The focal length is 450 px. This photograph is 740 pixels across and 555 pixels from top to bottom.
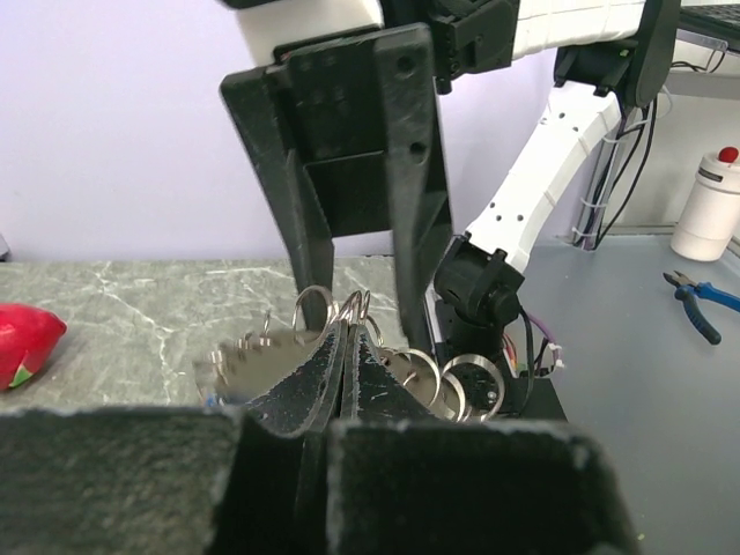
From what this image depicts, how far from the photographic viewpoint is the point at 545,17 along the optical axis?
1.063ft

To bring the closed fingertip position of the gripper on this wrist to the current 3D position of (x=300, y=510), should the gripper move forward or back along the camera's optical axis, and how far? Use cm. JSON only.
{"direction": "back", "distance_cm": 9.4}

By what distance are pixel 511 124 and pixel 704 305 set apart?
0.384 meters

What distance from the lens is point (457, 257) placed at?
0.481m

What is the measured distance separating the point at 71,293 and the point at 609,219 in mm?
867

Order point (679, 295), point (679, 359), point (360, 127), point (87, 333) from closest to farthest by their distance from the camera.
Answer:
point (360, 127), point (679, 359), point (87, 333), point (679, 295)

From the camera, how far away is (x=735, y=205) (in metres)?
0.683

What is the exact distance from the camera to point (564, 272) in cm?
71.5

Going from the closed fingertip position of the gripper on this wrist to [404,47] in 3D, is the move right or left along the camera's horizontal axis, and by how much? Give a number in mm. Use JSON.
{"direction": "right", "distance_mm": 19}

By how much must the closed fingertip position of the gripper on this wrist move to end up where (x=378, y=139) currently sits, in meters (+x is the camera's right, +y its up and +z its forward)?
(0.010, 0.081, 0.055)

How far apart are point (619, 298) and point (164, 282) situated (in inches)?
27.00

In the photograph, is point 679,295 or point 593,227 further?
point 593,227

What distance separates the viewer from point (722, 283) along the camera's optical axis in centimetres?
68.6

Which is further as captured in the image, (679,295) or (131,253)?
(131,253)

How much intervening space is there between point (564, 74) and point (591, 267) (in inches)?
14.62

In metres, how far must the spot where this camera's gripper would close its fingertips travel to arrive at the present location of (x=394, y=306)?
0.504

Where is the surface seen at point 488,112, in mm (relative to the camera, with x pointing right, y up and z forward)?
(183, 256, 688)

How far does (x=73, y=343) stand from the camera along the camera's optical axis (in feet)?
1.933

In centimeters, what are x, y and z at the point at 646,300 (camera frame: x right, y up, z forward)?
(40.5, -2.9, 65.3)

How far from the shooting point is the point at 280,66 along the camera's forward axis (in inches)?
7.37

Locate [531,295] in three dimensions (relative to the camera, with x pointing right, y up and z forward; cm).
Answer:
(23.9, -2.2, 66.3)

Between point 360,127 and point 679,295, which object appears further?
point 679,295

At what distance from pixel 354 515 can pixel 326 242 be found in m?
0.202

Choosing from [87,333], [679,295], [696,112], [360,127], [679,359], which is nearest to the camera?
[360,127]

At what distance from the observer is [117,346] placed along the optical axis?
1.919 feet

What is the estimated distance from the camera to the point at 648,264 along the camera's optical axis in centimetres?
73.1

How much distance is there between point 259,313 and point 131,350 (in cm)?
16.9
